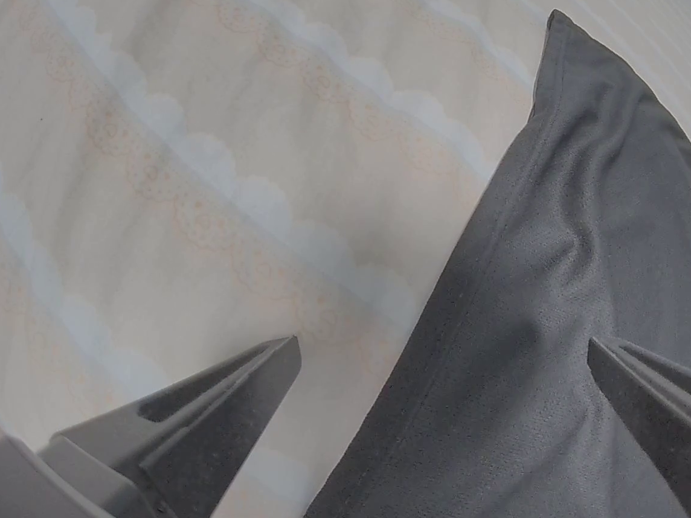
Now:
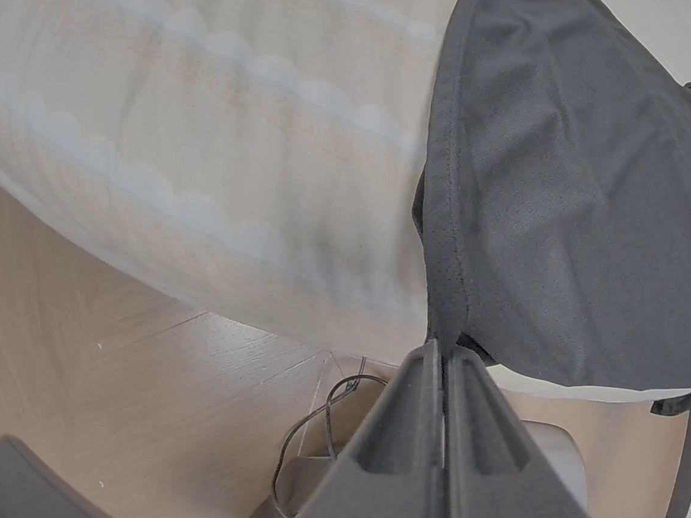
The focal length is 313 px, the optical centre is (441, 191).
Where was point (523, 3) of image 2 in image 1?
[587, 185]
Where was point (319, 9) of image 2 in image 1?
[218, 250]
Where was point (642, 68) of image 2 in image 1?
out of view
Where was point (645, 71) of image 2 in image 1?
out of view
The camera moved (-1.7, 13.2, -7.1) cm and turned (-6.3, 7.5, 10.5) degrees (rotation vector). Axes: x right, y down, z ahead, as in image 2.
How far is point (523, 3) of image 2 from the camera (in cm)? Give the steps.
Match in image 1: (587, 185)
Lens distortion: too large to triangulate
Depth by eye ≈ 24.8 cm
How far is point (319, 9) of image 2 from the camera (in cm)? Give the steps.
Match in image 1: (218, 250)
Lens distortion: too large to triangulate
Depth by eye ≈ 15.9 cm
